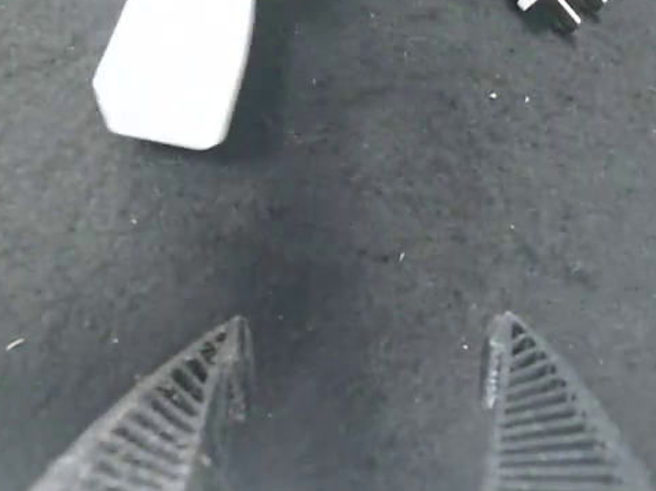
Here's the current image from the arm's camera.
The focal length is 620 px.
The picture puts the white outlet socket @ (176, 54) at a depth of 5.7 in.
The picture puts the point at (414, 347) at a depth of 6.4 in.
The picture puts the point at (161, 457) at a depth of 3.7 in.
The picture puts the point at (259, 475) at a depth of 5.9 in.
